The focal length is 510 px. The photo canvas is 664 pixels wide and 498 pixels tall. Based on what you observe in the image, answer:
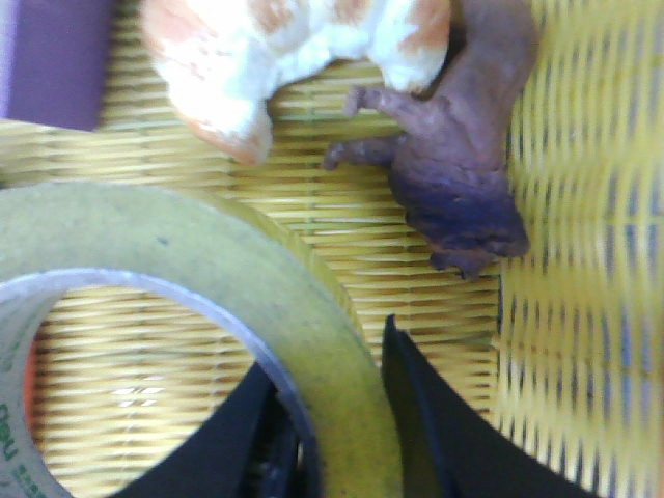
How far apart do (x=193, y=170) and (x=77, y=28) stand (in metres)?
0.062

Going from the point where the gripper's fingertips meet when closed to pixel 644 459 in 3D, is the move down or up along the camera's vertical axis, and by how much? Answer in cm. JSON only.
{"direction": "down", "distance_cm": 3.3}

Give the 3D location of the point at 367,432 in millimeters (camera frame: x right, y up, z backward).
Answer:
(7, -34, -91)

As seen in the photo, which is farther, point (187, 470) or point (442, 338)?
point (442, 338)

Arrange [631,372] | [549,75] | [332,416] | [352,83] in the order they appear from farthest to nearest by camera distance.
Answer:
[352,83] → [549,75] → [631,372] → [332,416]

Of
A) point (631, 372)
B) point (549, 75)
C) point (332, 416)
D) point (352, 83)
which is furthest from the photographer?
point (352, 83)

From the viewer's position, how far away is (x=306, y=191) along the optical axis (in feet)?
0.674

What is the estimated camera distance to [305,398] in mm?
89

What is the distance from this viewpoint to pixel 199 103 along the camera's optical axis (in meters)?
0.169

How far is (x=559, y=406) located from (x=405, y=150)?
4.04 inches

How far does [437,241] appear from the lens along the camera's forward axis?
180 mm

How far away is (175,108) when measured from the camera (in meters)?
0.175

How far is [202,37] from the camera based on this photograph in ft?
0.508

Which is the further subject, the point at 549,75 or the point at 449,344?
the point at 449,344

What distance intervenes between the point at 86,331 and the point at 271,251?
153 mm

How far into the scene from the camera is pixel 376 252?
0.205 meters

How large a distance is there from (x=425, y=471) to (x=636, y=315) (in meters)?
0.108

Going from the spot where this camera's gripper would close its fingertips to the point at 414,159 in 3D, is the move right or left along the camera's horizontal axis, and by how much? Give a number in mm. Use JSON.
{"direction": "right", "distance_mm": 26}

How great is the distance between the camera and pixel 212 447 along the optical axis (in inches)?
2.88

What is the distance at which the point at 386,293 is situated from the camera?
20.6 centimetres

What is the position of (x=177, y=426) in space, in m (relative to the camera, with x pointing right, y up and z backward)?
(-0.061, -0.076, -0.207)

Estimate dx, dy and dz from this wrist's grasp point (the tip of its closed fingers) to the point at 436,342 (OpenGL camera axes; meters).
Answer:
(0.040, -0.011, -0.089)

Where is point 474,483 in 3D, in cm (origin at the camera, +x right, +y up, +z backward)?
(1.8, -3.0, -6.2)

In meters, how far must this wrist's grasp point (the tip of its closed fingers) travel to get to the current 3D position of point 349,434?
0.026

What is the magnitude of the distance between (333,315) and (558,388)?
0.125 metres

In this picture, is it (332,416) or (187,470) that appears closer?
(187,470)

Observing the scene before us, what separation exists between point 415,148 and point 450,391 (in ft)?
0.335
